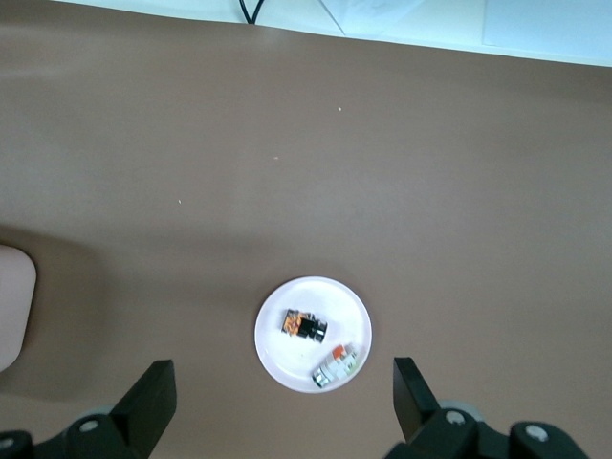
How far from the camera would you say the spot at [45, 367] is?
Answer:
0.585 m
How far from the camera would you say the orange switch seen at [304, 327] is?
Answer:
0.569 m
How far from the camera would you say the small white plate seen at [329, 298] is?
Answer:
0.595 m
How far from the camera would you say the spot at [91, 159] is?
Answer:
0.582 m
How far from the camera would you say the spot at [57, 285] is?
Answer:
0.584 m
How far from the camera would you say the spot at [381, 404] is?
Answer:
0.607 m
